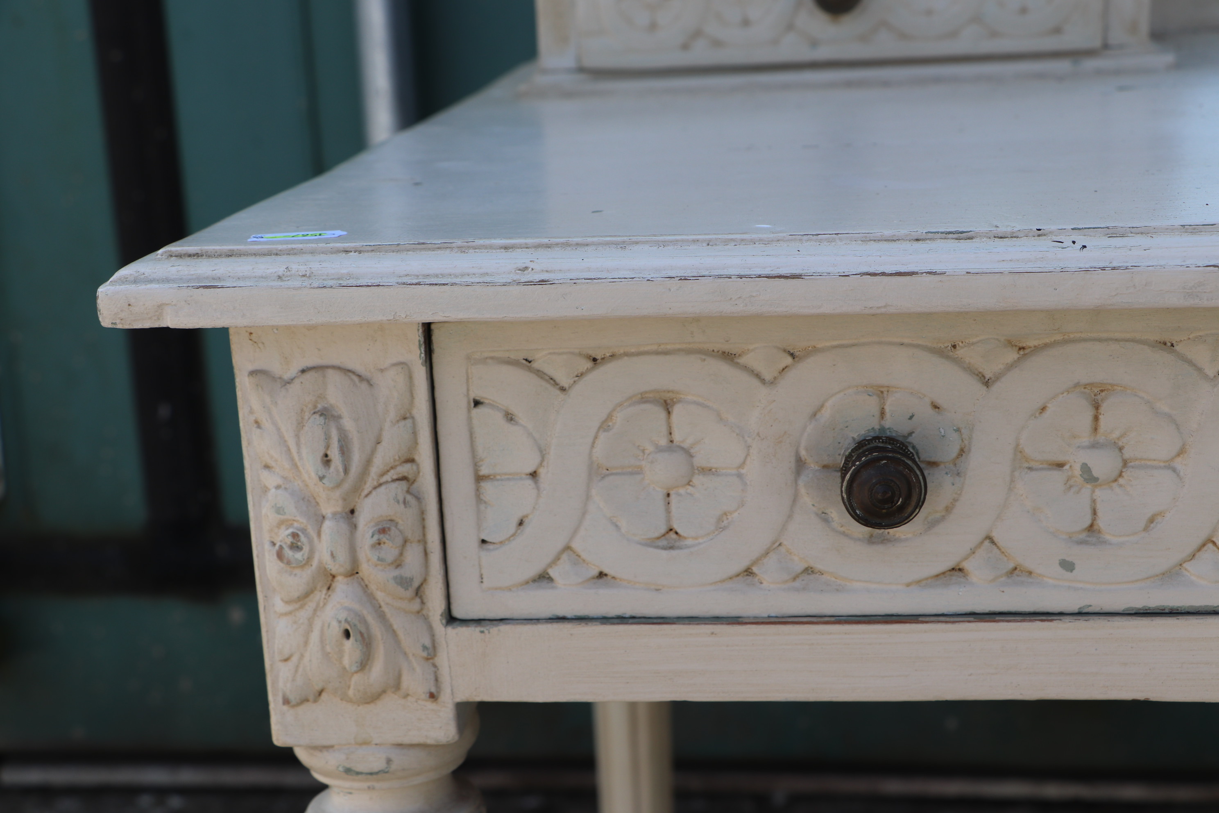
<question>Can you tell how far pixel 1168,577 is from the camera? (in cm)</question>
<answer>46.3</answer>
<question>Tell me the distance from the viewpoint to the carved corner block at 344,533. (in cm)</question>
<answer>45.5</answer>
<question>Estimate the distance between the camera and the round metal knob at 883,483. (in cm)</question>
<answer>44.0</answer>
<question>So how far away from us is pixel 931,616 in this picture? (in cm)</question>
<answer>46.9</answer>
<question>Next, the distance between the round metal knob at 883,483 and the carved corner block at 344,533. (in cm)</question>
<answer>16.1</answer>
